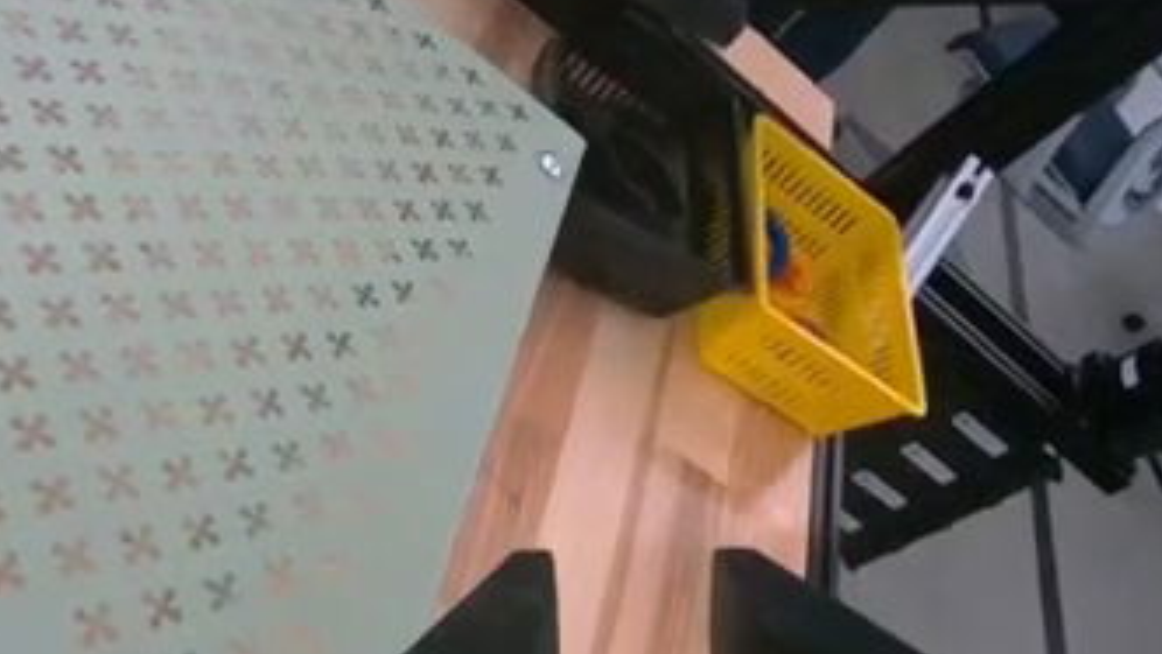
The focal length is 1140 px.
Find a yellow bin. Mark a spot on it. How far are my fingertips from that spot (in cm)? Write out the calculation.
Where the fingertips would meet: at (644, 598), depth: about 11.0 cm
Yellow bin: at (831, 375), depth: about 55.0 cm
Ahead = object depth - fingertip depth = 55.0 - 11.0 = 44.0 cm
Right of the fingertips: about 13.2 cm
Down from the fingertips: about -3.1 cm
Distance = sqrt(ahead^2 + right^2 + down^2) = sqrt(44.0^2 + 13.2^2 + (-3.1)^2) = 46.0 cm
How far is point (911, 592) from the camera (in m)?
2.195
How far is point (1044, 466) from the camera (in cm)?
78.1
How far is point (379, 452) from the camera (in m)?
0.230
